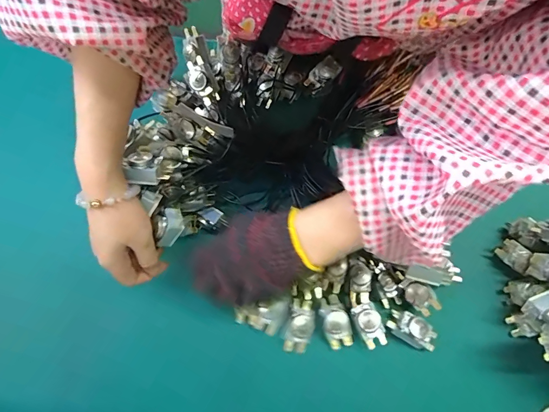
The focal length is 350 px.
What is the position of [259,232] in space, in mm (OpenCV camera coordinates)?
(-14, 24, 321)

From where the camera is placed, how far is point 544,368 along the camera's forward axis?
1.339 feet

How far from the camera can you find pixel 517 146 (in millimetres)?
223

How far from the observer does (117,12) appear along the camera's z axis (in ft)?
0.844

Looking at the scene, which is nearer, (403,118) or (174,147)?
(403,118)

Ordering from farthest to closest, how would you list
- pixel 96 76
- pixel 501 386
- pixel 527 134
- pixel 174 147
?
1. pixel 501 386
2. pixel 174 147
3. pixel 96 76
4. pixel 527 134

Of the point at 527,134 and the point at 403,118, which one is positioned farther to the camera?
the point at 403,118

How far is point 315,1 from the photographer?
24.4 cm

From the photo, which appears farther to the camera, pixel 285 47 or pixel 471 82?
pixel 285 47

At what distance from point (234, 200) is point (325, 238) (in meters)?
0.177

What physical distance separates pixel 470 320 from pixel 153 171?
1.366 feet

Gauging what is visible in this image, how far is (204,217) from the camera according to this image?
427 mm

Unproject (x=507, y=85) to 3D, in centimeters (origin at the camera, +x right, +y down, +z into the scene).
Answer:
(13.0, -6.7, 19.6)

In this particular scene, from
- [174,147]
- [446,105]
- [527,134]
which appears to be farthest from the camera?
[174,147]

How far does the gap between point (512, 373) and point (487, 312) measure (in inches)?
2.80

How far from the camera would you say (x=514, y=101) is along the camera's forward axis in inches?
7.68

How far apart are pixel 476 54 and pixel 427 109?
0.206ft

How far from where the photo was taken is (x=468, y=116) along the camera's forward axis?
234mm

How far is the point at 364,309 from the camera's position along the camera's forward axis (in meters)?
0.409

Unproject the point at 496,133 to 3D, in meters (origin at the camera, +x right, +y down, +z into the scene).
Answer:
(0.142, -0.046, 0.224)

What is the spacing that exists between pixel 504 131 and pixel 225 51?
1.148 feet

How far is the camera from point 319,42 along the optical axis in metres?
0.434

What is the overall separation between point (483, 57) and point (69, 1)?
0.297 m
